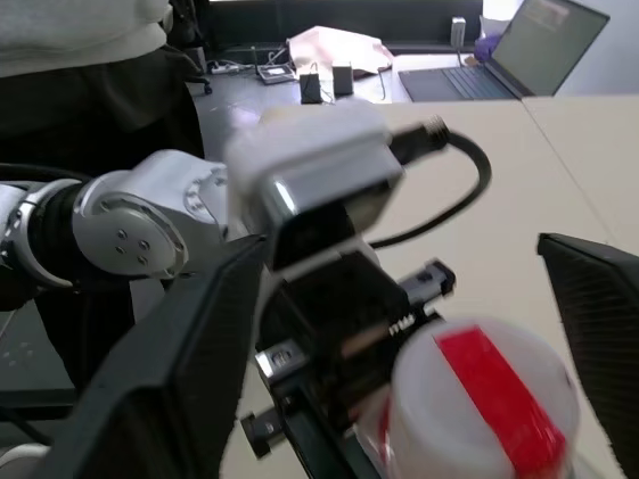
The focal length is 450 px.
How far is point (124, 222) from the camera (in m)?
0.215
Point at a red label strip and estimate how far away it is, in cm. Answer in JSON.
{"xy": [532, 442], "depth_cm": 8.4}
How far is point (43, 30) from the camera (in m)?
0.485
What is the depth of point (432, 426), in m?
0.087
